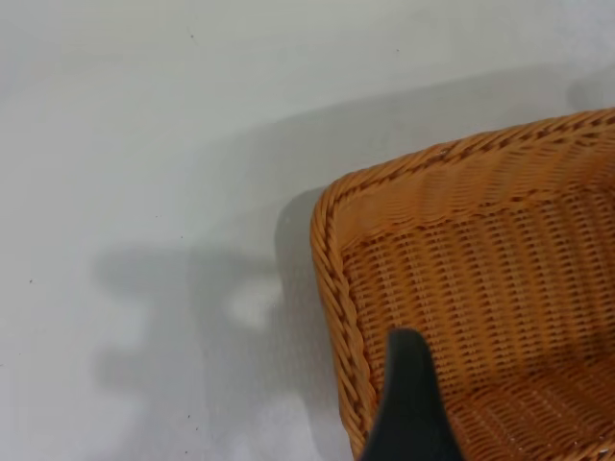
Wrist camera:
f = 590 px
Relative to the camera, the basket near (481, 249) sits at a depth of 0.426 m.
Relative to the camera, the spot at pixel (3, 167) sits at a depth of 0.386 m.
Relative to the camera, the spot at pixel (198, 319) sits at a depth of 0.400 m.
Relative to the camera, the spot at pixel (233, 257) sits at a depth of 0.409 m.
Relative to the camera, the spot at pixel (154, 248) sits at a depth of 0.399 m.
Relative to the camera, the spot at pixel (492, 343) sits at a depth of 0.421 m.
